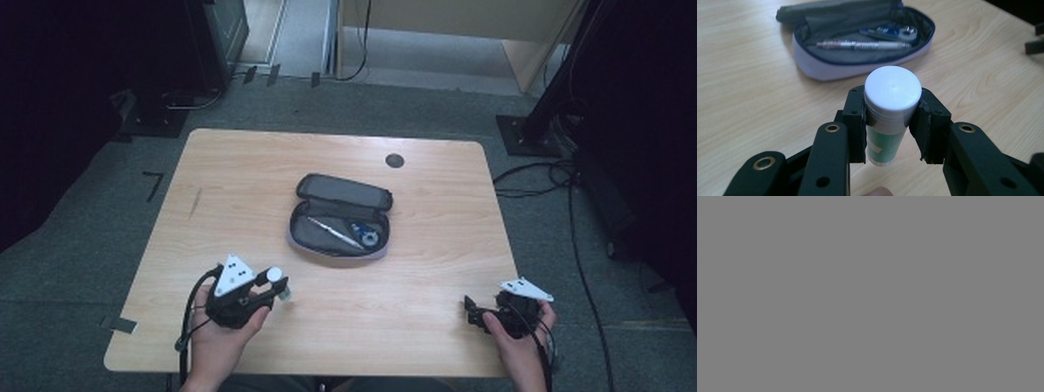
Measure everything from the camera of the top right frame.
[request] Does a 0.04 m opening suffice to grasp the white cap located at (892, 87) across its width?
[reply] Yes
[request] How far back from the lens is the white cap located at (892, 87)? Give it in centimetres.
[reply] 9
